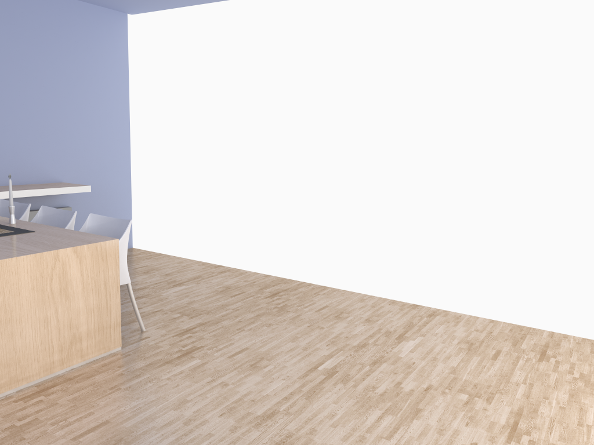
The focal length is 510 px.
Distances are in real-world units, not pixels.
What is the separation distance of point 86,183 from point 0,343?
326 cm

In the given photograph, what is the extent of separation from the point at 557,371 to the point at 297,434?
1752 mm

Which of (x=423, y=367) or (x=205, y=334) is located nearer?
(x=423, y=367)

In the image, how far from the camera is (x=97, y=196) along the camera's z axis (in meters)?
5.73

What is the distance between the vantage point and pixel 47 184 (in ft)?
16.7

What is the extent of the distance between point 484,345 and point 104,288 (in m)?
2.52

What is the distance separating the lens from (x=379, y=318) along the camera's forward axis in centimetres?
399

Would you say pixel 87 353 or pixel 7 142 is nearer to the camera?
pixel 87 353

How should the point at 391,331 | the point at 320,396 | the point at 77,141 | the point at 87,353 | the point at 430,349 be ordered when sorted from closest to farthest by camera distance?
the point at 320,396 → the point at 87,353 → the point at 430,349 → the point at 391,331 → the point at 77,141

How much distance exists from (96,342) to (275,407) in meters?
1.22

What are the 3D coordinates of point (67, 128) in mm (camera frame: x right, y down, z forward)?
(-2378, -971, 5332)

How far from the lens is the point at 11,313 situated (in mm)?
2641

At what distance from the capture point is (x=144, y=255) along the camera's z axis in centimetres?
583

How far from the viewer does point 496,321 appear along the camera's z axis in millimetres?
4005

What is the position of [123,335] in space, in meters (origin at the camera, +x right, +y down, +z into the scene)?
(-1.18, 0.77, 3.51)

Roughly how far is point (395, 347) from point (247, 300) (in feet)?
4.62

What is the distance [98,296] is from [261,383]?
111 centimetres

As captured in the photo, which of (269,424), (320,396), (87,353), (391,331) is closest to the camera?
(269,424)

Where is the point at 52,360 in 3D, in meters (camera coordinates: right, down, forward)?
(-1.36, 0.77, 2.87)

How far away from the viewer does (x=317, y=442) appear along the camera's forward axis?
2326 millimetres

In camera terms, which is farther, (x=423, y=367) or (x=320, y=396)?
(x=423, y=367)

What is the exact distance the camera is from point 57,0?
5.09m

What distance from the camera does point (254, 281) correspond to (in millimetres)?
4925
